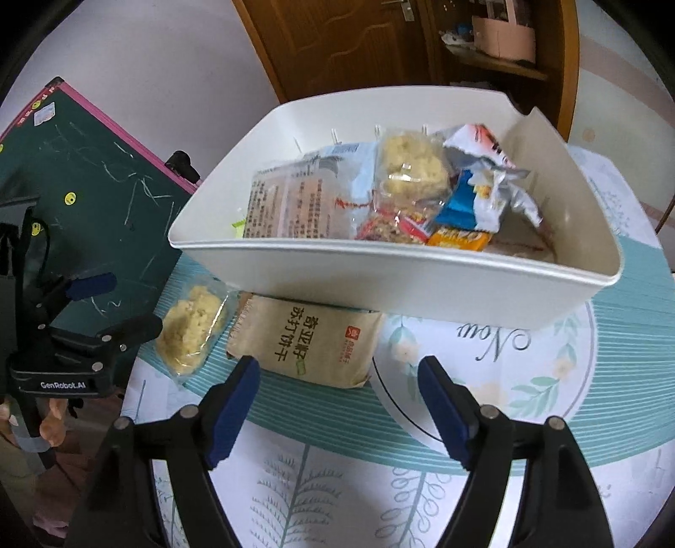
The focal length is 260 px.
Q: What distance is the spot at (357, 482) from the camera at? Report lengths in inches. A rough figure will do. Just the number.
A: 5
Q: hey which is further back, the spot at (214, 138) or the spot at (363, 131)
A: spot at (214, 138)
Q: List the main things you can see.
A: I can see a white bin, wrapped snacks, a patterned table cover, a green chalkboard, a wooden door, a shelf and black gripper parts.
Q: Guess how far the white plastic bin near (380, 278) is from the lens. Report lengths in inches. A rough figure will do. Just the number.
A: 5
Q: So how far away from us is the brown cracker packet near (308, 342) in this picture? Report lengths in inches. A rough figure will do. Just the number.
A: 7
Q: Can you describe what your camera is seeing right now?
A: I see a table with a patterned teal and white cover, where a white plastic bin holds an assortment of wrapped snacks. Two more wrapped items lie on the table in front of the bin, and black gripper fingers reach in from the bottom of the view. Behind the table there are a green chalkboard, a brown door and some wooden shelving, and another robot arm or gripper is visible on the left.
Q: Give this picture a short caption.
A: Snack bin on a patterned table
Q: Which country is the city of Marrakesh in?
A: Marrakesh is in Morocco.
